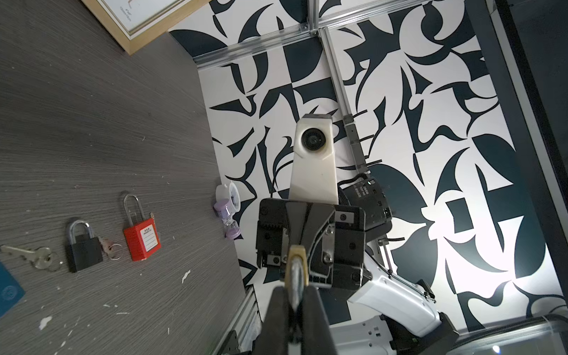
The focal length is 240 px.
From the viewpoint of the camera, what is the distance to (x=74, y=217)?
27.9 centimetres

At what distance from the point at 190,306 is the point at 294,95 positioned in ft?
2.074

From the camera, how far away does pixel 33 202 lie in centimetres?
24.2

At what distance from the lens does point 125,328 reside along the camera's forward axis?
12.31 inches

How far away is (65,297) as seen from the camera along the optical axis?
253 mm

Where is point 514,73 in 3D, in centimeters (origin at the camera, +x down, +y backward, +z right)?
(-75.3, -172.6, 178.5)

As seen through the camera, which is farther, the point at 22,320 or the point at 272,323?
the point at 22,320

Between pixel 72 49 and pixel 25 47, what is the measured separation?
6.4cm

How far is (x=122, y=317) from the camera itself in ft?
1.018

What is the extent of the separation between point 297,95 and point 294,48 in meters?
0.155

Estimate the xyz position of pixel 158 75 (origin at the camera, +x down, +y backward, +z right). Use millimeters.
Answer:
(-212, -520, -276)

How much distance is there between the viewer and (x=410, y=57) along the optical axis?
0.758m

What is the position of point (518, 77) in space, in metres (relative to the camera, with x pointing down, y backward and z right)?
(-0.713, -1.705, 1.796)

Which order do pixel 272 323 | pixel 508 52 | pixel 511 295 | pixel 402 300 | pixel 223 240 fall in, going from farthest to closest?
1. pixel 508 52
2. pixel 511 295
3. pixel 223 240
4. pixel 402 300
5. pixel 272 323

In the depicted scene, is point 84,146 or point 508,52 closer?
point 84,146

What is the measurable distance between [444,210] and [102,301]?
845 mm

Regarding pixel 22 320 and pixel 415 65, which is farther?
pixel 415 65

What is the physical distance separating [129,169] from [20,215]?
0.508 feet

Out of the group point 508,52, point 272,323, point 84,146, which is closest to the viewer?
point 272,323

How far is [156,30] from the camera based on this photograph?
0.425 metres

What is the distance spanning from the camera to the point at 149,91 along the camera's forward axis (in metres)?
0.477

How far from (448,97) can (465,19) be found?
0.258m

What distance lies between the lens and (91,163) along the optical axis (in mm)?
314
